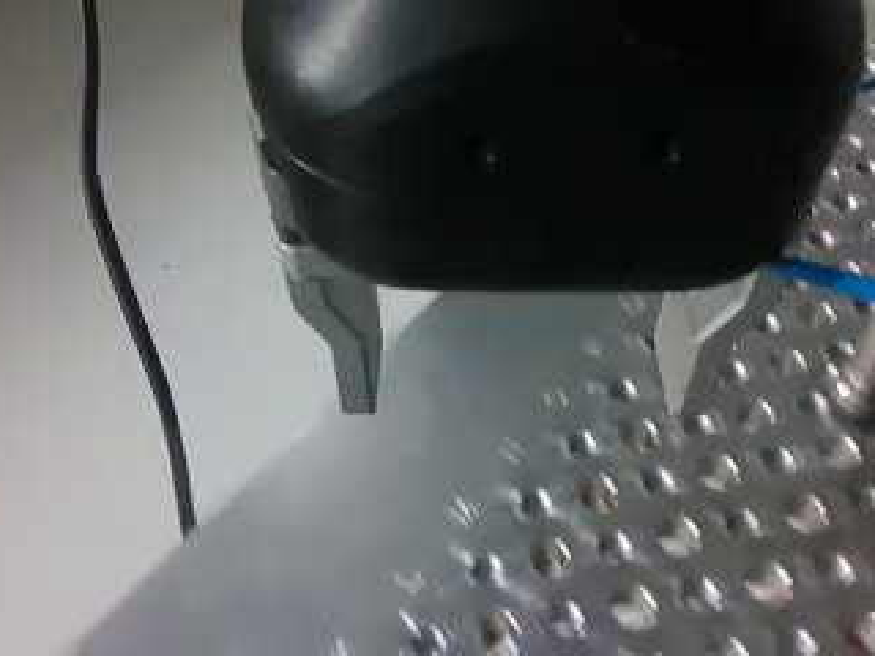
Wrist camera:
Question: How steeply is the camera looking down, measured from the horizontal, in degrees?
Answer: 46 deg.

